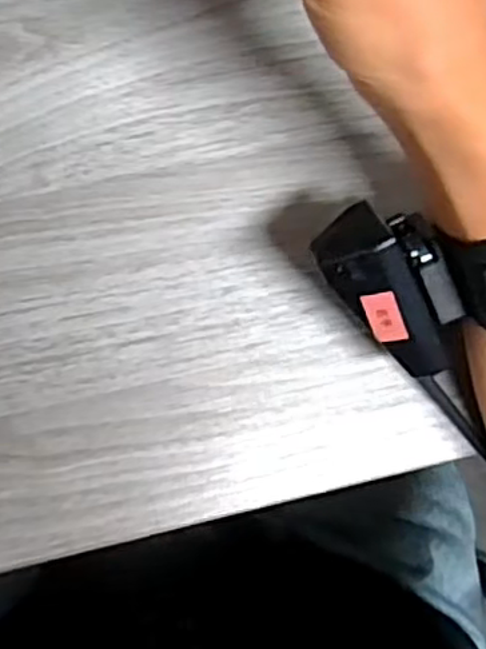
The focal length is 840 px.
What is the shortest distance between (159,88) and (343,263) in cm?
11.9

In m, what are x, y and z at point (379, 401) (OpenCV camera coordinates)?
(0.058, 0.032, 0.363)

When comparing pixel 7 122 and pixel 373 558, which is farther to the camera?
pixel 373 558

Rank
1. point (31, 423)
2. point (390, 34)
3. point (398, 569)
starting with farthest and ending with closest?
point (398, 569), point (31, 423), point (390, 34)

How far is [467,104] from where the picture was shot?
25.2 centimetres

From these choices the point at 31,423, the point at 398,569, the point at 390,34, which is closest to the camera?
the point at 390,34

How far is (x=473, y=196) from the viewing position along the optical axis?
27.3 cm

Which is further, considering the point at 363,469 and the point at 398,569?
the point at 398,569

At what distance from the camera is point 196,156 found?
0.36 meters

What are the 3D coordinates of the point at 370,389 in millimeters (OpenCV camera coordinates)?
(54, 27, 363)

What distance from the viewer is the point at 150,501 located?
0.34 m

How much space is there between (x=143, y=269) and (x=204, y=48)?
3.97 inches

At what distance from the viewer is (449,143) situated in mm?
261

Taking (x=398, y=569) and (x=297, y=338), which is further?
(x=398, y=569)

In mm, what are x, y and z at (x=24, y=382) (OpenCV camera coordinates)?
(-89, 23, 339)

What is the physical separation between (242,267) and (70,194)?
79 mm

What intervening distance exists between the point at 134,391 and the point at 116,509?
1.88 inches

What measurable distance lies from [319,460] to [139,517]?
0.08m

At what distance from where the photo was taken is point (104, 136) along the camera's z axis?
1.149ft

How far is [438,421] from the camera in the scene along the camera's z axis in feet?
1.20

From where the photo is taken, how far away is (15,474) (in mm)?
335

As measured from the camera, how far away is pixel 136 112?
35.3cm
